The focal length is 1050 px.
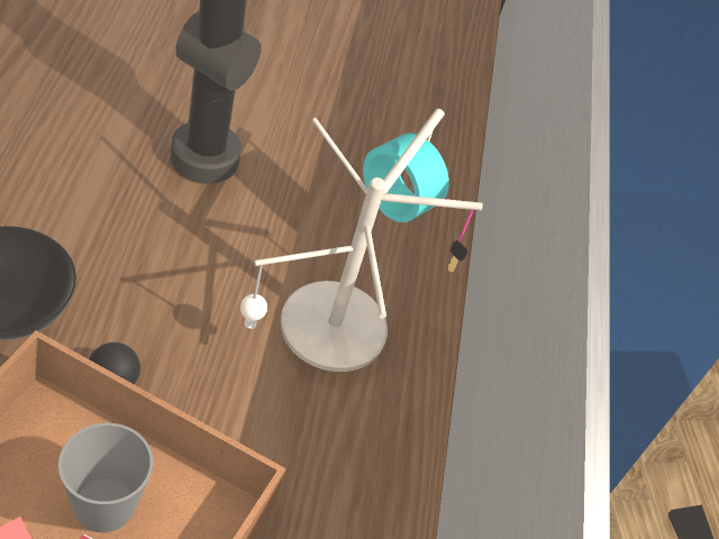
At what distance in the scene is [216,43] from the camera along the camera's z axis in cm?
122.9

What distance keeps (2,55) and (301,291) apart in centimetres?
56.0

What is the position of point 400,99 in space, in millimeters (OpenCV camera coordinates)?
(62, -256, 1578)

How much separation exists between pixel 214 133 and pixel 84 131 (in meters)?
0.190

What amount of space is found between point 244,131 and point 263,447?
0.499 metres

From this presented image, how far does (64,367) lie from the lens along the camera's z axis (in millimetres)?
1113

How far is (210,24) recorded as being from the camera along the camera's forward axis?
1.210 metres

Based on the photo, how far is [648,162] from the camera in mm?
2796

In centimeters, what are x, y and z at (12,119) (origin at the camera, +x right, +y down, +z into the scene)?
(-45.5, -19.7, 139.0)

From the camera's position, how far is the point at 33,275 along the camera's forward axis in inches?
48.34

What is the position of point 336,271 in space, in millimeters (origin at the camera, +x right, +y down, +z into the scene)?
(-29, 2, 1336)

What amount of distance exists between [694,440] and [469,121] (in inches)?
24.97

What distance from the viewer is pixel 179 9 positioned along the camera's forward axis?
5.270 feet

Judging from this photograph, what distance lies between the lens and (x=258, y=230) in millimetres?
1353

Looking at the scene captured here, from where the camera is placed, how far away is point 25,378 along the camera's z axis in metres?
1.120

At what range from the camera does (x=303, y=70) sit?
5.168 ft
